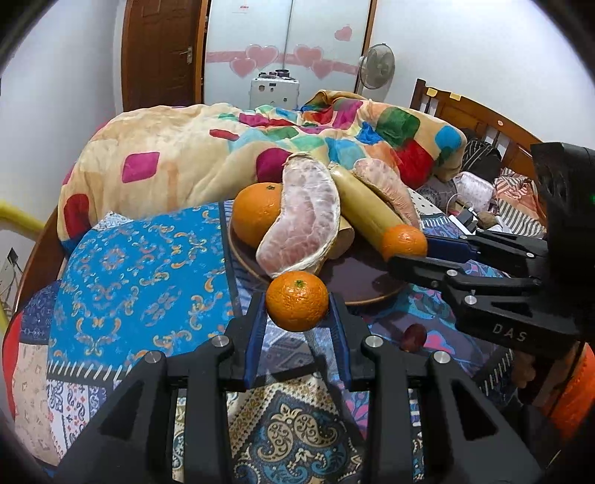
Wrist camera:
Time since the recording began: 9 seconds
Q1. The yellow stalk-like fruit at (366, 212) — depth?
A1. around 195 mm

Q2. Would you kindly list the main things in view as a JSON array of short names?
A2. ["orange held in gripper", "larger orange", "small orange fruit", "peeled citrus pieces", "yellow elongated fruit", "dark red fruit", "plate", "patchwork bedspread", "colourful rumpled blanket", "wooden headboard", "fan", "wooden door", "black grippers"]

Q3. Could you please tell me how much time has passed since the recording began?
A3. 9 seconds have passed since the recording began.

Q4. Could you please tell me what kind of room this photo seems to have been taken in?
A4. It seems to have been taken in a bedroom.

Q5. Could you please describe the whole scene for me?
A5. A black gripper holds a small orange in front of a plate of fruit on a bed with a colourful patchwork cover. A second black gripper reaches in from the right, and a bright rumpled blanket lies behind the plate. A wooden door, a fan and pale panels decorated with pink hearts are in the background.

